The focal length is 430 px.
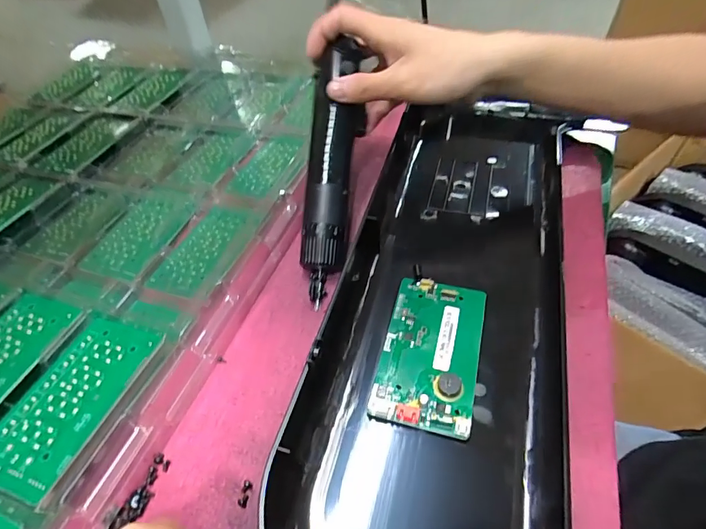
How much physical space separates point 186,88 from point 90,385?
42.6 centimetres

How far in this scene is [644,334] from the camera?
621 mm

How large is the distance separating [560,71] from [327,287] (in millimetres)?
235

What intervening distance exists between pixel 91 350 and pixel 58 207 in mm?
199

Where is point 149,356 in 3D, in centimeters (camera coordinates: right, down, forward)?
(-13.0, 5.9, 27.1)

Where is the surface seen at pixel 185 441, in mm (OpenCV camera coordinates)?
(-102, 108, 258)

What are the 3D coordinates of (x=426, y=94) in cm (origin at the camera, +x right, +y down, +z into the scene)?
(5.4, -12.6, 32.5)

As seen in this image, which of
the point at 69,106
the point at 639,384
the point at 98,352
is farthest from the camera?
the point at 639,384

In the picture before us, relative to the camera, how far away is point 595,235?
0.35 meters

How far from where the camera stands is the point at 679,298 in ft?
2.43

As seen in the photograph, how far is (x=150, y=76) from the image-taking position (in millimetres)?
559

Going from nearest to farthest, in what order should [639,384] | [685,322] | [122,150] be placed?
[122,150] → [639,384] → [685,322]

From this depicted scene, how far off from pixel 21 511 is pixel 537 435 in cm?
27.6

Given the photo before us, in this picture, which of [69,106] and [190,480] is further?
[69,106]

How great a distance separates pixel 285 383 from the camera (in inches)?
11.02

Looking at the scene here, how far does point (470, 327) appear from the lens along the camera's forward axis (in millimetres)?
292

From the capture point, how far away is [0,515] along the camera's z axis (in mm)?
210

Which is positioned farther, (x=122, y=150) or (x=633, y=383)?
(x=633, y=383)

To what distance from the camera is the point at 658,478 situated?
0.40m

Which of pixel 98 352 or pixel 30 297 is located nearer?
pixel 98 352

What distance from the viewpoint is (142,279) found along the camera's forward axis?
0.33m

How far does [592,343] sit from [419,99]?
0.21 meters

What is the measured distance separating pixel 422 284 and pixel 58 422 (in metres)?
0.24
